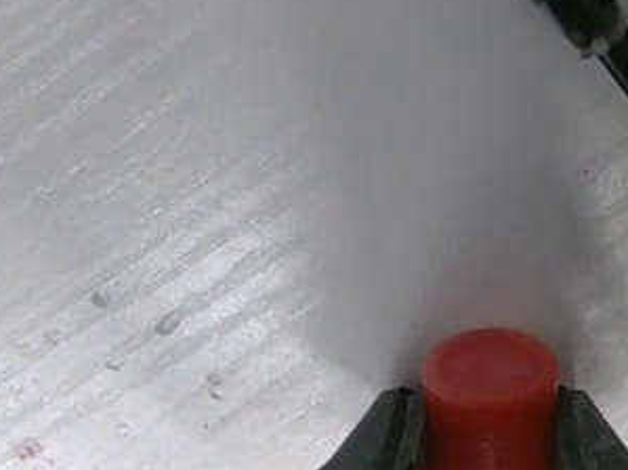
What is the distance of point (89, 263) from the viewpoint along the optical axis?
14.1 centimetres

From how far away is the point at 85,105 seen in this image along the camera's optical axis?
0.430ft

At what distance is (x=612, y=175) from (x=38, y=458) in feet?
0.335

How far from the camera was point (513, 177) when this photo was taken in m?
0.131

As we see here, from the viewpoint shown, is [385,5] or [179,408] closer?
[385,5]

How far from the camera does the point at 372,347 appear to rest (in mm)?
145

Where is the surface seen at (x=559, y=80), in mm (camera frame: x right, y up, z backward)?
(34, 22, -125)

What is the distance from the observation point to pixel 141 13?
0.125 m

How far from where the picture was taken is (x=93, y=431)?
15.5cm

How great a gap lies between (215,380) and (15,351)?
0.096 ft

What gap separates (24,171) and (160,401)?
4.1 cm

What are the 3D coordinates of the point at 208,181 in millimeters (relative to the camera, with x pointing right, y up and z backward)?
(-14, 7, -135)

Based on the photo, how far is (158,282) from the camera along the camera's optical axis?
0.142 m

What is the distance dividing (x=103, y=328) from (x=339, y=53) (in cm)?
5.6

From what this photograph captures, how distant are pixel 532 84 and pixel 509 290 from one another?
33 millimetres

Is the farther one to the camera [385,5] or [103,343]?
[103,343]

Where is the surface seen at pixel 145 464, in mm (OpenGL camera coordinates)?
(-27, -38, -157)

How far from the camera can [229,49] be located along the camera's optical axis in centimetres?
12.6

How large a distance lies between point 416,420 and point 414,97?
1.79 inches

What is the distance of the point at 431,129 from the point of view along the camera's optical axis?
12.9cm
